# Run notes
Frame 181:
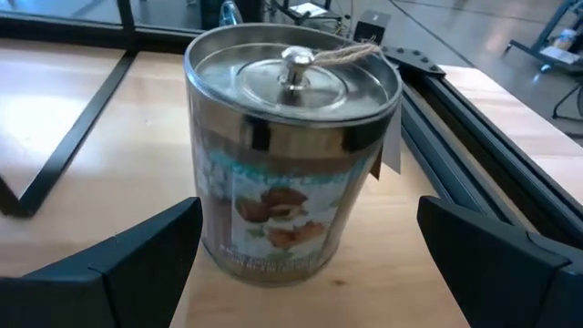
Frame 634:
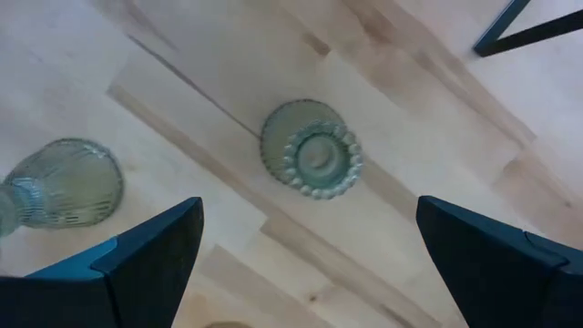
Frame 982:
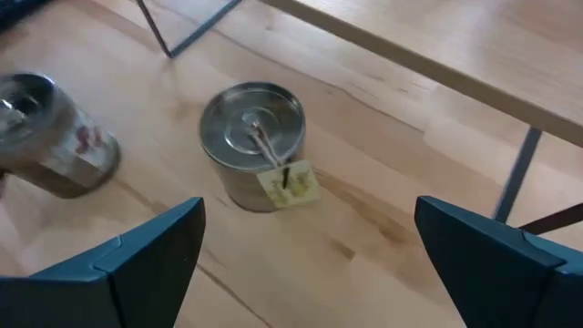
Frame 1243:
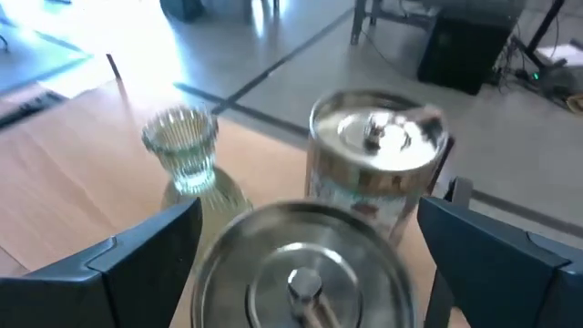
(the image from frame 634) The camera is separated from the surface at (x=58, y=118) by 8.4 in.
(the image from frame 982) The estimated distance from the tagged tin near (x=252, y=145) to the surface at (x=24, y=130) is 6.7 in.
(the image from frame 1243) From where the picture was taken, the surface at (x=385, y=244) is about 4.3 in away.
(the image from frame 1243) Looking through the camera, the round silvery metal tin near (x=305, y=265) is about 4.1 in away.
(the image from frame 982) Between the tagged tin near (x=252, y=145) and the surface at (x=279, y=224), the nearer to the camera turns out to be the tagged tin near (x=252, y=145).
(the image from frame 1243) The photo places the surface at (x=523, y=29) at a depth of 100.1 in.
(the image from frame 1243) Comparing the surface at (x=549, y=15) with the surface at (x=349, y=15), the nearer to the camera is the surface at (x=549, y=15).
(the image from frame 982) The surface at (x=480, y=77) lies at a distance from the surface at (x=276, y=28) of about 11.3 in.
